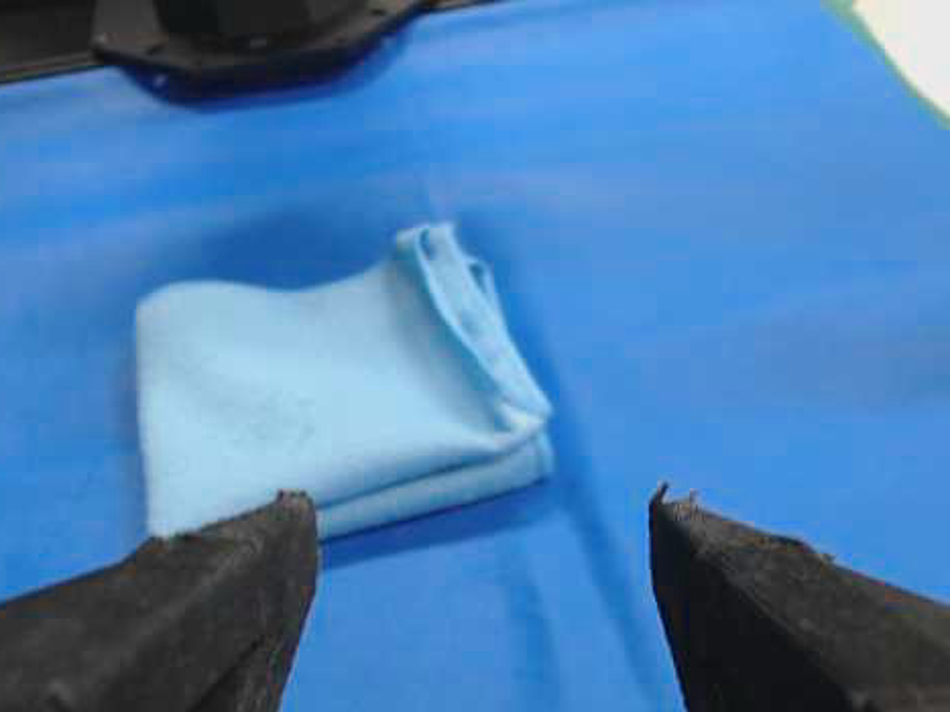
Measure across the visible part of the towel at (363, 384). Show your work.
Real size: about 14.5 cm
Endpoints: (140, 436), (515, 349)
Apparent size = sqrt((515 - 140)^2 + (436 - 349)^2) = 385 px
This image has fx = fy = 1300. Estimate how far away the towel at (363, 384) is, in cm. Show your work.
Distance = focal length * real size / apparent size = 1300 * 14.5 / 385 = 49.0 cm
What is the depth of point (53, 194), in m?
0.67
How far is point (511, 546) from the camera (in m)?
0.45
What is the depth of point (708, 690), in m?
0.14
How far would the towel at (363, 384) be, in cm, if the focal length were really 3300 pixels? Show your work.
Distance = focal length * real size / apparent size = 3300 * 14.5 / 385 = 124.3 cm
